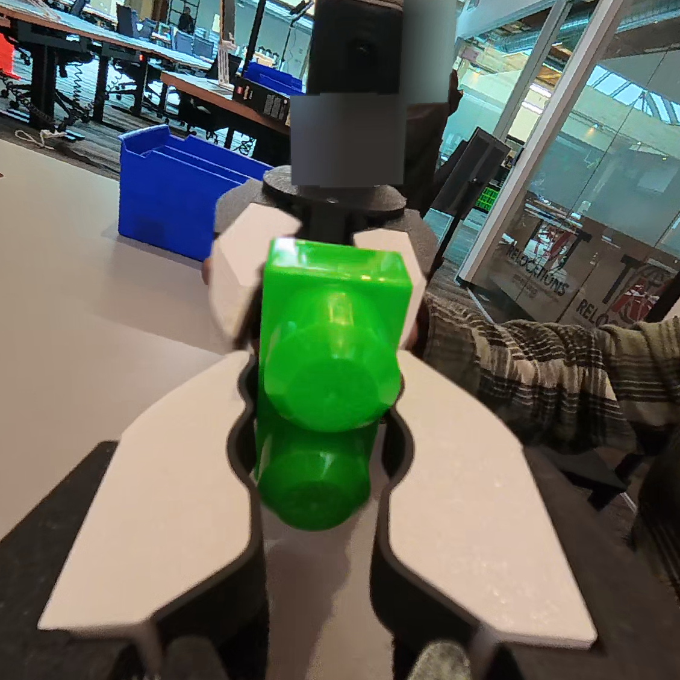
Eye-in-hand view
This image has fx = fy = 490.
pixel column 548, row 382 depth from viewpoint ... 47.6 cm
measured depth of pixel column 677, row 88 ... 354.2 cm
pixel column 656, row 592 depth ... 6.6 cm
